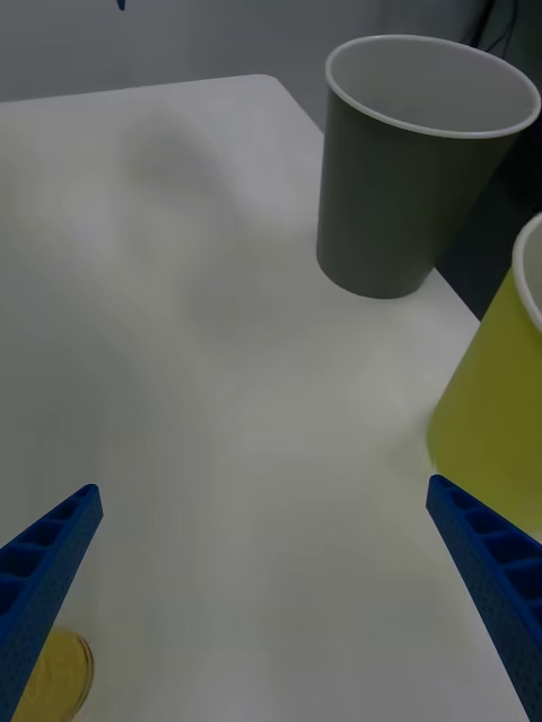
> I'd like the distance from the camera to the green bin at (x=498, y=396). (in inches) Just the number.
12.5
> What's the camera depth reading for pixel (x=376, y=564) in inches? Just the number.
15.3
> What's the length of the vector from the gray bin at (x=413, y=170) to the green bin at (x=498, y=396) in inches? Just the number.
8.7
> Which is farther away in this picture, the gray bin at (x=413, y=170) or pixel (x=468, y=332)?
pixel (x=468, y=332)
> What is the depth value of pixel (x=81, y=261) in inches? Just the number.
22.7
